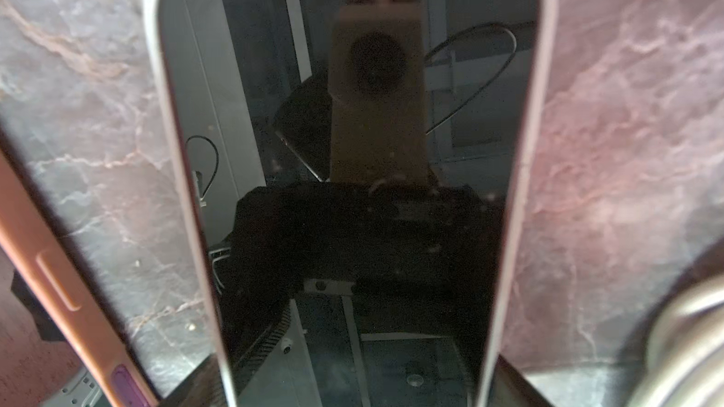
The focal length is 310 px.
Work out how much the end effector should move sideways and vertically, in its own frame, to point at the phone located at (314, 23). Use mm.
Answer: left 8 / up 89
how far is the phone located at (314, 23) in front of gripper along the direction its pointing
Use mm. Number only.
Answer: 11
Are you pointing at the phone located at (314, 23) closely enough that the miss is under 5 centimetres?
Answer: No
